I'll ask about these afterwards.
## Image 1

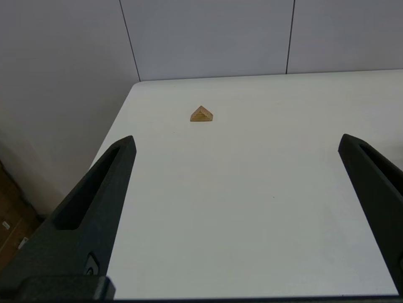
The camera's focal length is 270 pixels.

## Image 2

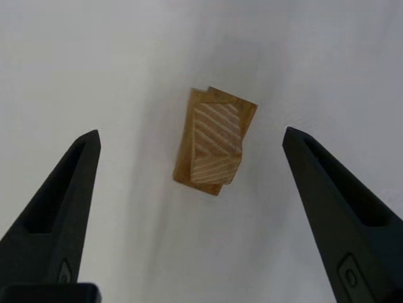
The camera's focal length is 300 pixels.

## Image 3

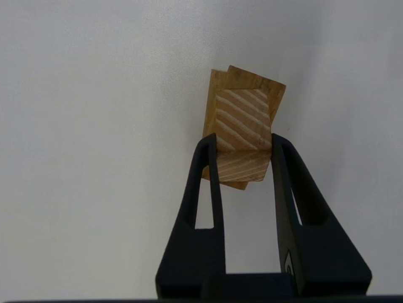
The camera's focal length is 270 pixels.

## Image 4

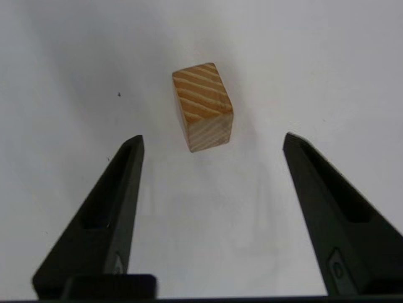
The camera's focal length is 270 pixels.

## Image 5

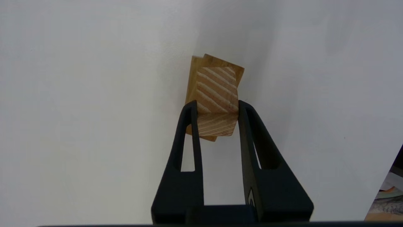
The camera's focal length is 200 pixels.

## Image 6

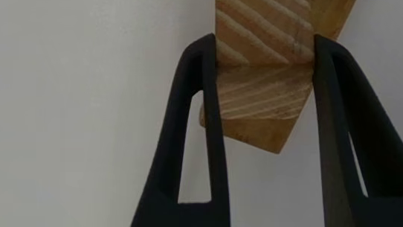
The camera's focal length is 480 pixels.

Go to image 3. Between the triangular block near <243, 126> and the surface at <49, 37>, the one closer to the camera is the triangular block near <243, 126>.
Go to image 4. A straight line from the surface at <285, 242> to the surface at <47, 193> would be 17 cm long.
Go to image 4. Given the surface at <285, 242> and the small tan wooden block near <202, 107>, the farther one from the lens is the surface at <285, 242>.
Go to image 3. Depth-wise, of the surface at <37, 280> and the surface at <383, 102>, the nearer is the surface at <383, 102>.
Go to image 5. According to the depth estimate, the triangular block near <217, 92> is 13 cm from the camera.
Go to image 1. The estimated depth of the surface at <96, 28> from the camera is 68 cm.
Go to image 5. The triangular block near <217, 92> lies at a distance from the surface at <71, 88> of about 14 cm.
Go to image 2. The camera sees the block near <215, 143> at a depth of 16 cm.
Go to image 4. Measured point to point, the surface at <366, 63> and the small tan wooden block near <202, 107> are 12 cm apart.
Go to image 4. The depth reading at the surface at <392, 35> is 17 cm.
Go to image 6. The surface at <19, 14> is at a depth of 19 cm.
